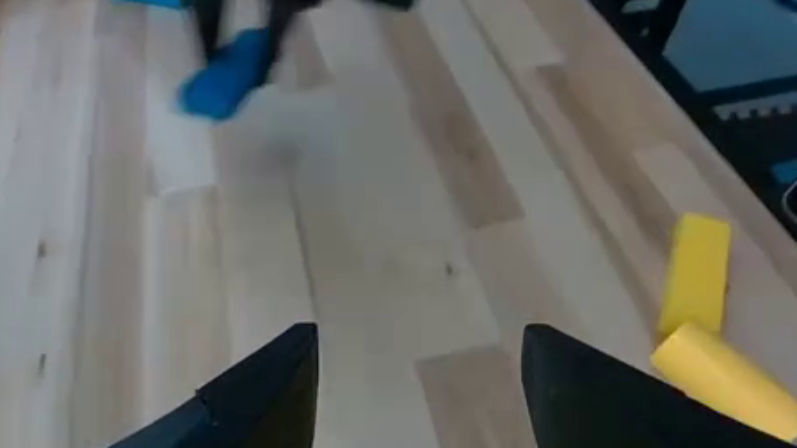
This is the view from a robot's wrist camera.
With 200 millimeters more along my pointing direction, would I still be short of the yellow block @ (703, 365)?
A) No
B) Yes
A

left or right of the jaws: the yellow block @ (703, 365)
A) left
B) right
B

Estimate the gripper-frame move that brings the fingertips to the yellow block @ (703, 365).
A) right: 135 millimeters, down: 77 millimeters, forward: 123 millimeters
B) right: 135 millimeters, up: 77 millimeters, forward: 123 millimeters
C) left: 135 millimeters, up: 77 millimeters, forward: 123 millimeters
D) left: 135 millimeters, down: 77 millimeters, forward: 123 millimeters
A

